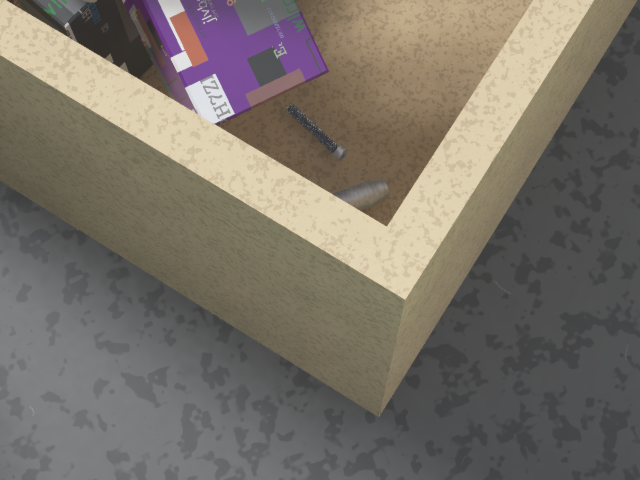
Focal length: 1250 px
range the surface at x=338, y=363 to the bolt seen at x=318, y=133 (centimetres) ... 10.5
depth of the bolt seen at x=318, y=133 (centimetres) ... 46.4
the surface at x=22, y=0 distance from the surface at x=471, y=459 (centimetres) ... 21.9
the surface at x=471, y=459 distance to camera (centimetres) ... 43.6
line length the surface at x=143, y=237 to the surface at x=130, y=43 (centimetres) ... 8.7
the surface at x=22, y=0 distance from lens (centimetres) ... 41.9
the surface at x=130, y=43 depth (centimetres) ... 44.9
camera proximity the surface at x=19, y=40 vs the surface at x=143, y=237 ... surface at x=19, y=40
